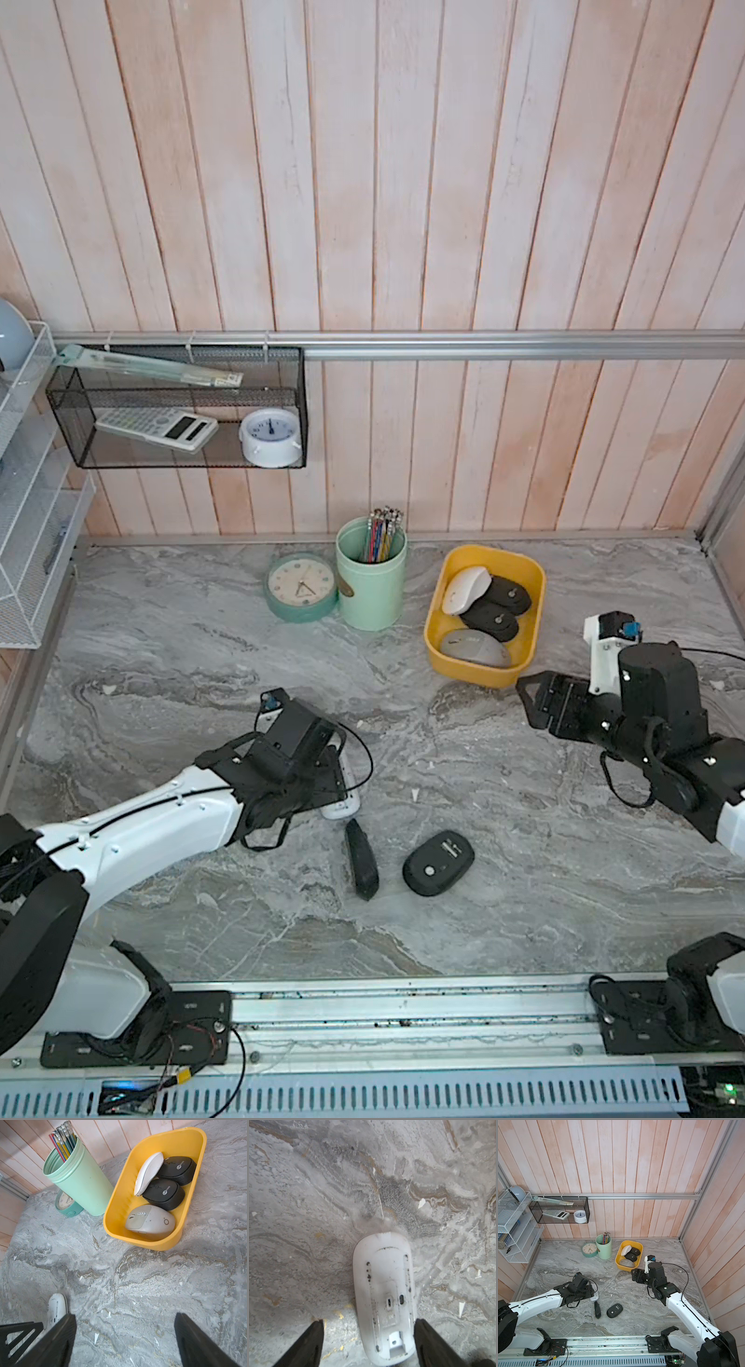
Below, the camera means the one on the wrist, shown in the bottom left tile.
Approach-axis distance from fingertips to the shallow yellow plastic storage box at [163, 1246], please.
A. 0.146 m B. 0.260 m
A
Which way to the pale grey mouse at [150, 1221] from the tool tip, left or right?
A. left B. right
B
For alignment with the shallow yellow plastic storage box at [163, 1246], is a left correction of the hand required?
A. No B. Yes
A
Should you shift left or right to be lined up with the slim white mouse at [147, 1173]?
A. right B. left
A
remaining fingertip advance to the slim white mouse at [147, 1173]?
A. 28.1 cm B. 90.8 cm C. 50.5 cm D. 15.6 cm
A
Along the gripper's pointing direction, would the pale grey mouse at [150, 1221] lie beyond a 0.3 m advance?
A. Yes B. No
B
